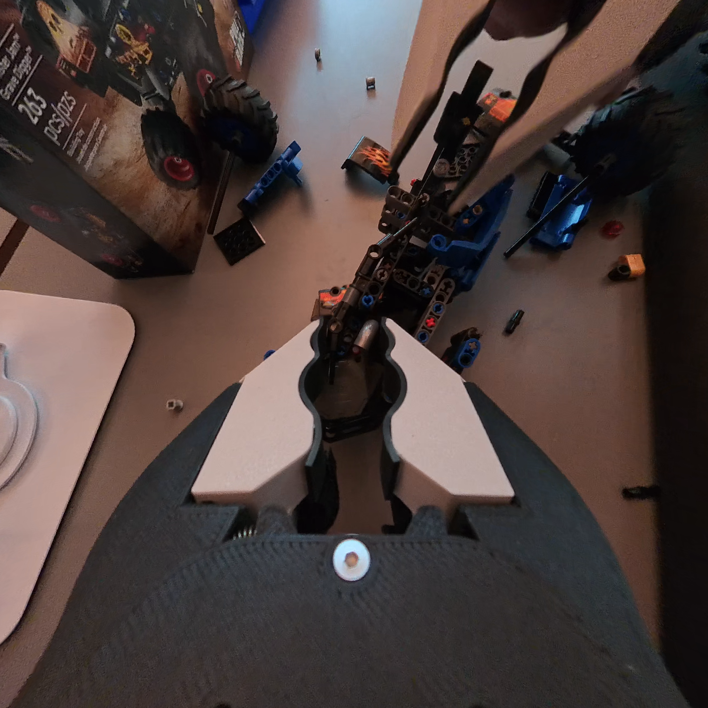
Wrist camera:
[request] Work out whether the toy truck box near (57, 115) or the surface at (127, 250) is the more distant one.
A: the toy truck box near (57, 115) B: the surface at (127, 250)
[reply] B
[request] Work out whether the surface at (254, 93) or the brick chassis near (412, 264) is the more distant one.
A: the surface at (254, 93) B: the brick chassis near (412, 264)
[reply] A
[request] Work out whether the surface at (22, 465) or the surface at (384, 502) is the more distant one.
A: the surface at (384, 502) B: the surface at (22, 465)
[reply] B
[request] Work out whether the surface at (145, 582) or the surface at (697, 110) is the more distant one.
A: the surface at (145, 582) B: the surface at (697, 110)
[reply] B
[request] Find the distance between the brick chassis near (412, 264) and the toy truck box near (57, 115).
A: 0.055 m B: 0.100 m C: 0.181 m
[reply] C
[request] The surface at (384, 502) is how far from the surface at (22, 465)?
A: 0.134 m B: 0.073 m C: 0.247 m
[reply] C
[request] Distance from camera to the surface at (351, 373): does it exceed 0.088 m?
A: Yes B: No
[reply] A
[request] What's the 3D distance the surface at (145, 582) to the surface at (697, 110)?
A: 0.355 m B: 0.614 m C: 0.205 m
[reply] A
